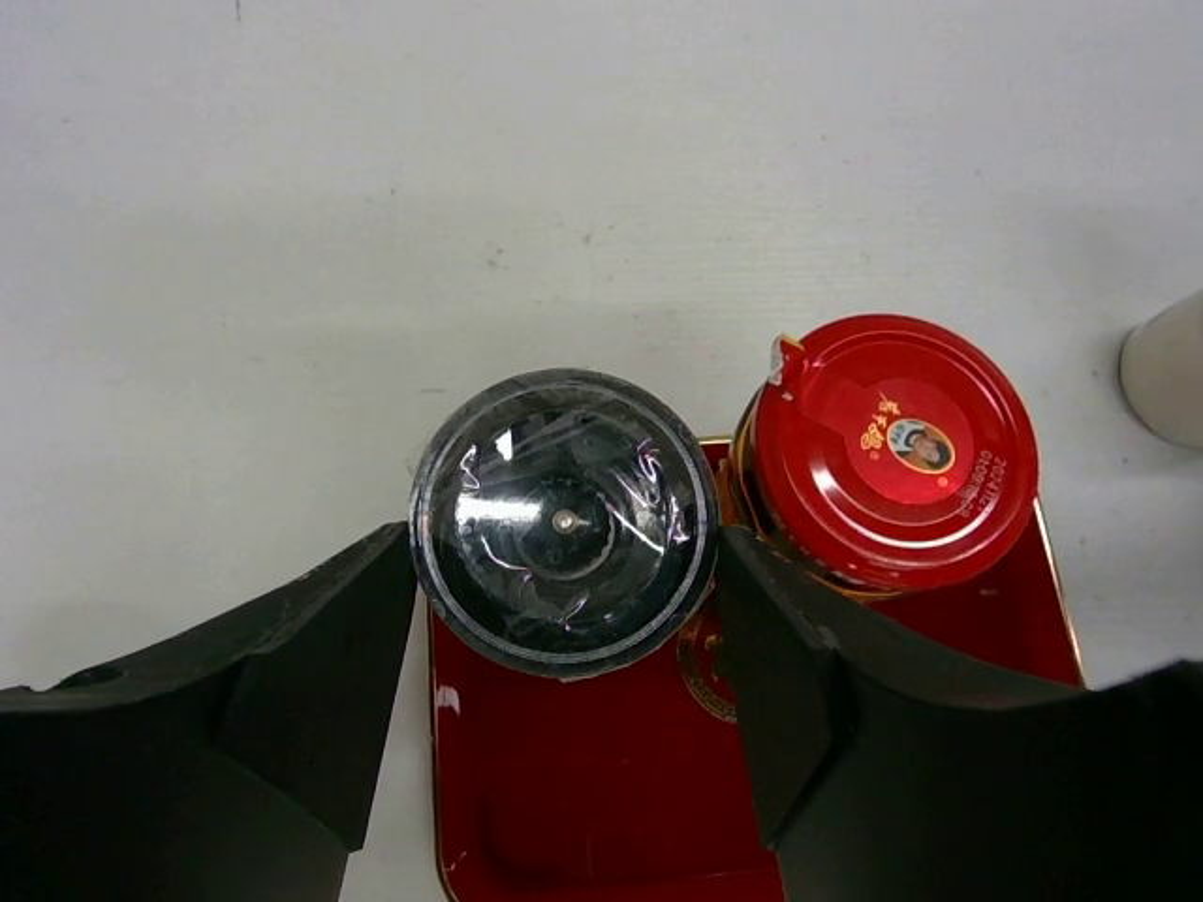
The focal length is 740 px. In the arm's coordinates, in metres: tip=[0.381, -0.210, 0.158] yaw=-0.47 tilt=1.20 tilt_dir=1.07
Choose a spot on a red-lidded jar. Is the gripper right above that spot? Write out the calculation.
Red-lidded jar: at (884, 450)
Where the gripper would land: (564, 542)
Gap right in the picture ≈ 0.072 m
Gap up in the picture ≈ 0.023 m
Picture right, in the arm's axes = (cos(yaw), sin(yaw)) = (cos(-0.47), sin(-0.47)) = (0.892, -0.453)
Picture up, in the arm's axes = (-sin(yaw), cos(yaw)) = (0.453, 0.892)
Move = gap right × picture right + gap up × picture up = 0.072 × (0.892, -0.453) + 0.023 × (0.453, 0.892) = (0.075, -0.012) m
Target = tip + move = (0.381, -0.210) + (0.075, -0.012) = (0.456, -0.222) m
Distance to move = √(0.075² + (-0.012)²) = 0.076 m
Lined up (within 0.02 m)? 0.076 ≥ 0.02, so no
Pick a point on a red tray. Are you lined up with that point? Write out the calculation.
Red tray: at (591, 790)
Where the gripper would land: (564, 542)
Gap right in the picture ≈ 0.016 m
Gap up in the picture ≈ -0.061 m
Picture right, in the arm's axes = (cos(yaw), sin(yaw)) = (cos(-0.47), sin(-0.47)) = (0.892, -0.453)
Picture up, in the arm's axes = (-sin(yaw), cos(yaw)) = (0.453, 0.892)
Move = gap right × picture right + gap up × picture up = 0.016 × (0.892, -0.453) + (-0.061) × (0.453, 0.892) = (-0.013, -0.062) m
Target = tip + move = (0.381, -0.210) + (-0.013, -0.062) = (0.368, -0.272) m
Distance to move = √((-0.013)² + (-0.062)²) = 0.063 m
Lined up (within 0.02 m)? 0.063 ≥ 0.02, so no
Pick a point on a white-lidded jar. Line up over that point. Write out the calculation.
White-lidded jar: at (1162, 352)
Where the gripper would land: (564, 542)
Gap right in the picture ≈ 0.253 m
Gap up in the picture ≈ 0.106 m
Picture right, in the arm's axes = (cos(yaw), sin(yaw)) = (cos(-0.47), sin(-0.47)) = (0.892, -0.453)
Picture up, in the arm's axes = (-sin(yaw), cos(yaw)) = (0.453, 0.892)
Move = gap right × picture right + gap up × picture up = 0.253 × (0.892, -0.453) + 0.106 × (0.453, 0.892) = (0.274, -0.020) m
Target = tip + move = (0.381, -0.210) + (0.274, -0.020) = (0.655, -0.230) m
Distance to move = √(0.274² + (-0.020)²) = 0.275 m
Lined up to begin with (within 0.02 m)? 0.275 ≥ 0.02, so no
